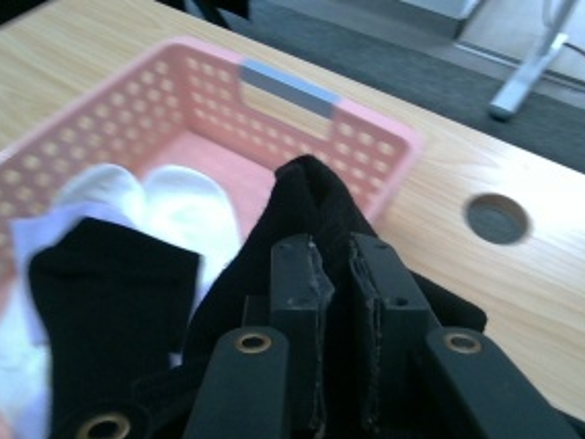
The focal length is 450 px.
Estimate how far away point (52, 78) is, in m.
0.44
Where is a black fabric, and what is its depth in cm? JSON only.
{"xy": [111, 280], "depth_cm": 27.4}
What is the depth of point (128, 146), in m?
0.34
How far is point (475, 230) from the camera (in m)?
0.34
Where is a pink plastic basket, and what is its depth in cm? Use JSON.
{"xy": [200, 109], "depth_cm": 36.9}
